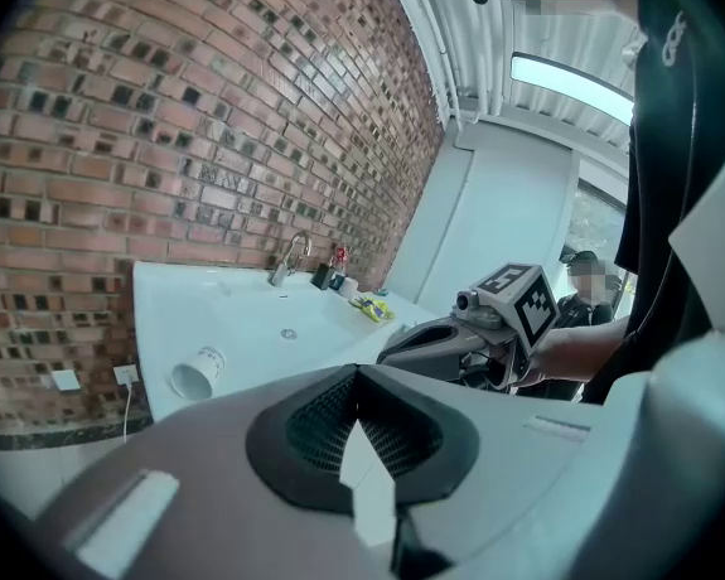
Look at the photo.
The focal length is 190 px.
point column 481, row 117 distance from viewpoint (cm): 127.4
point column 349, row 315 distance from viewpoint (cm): 92.6
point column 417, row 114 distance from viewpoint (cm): 104.0
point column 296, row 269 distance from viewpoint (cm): 90.8
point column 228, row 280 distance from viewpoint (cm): 59.5
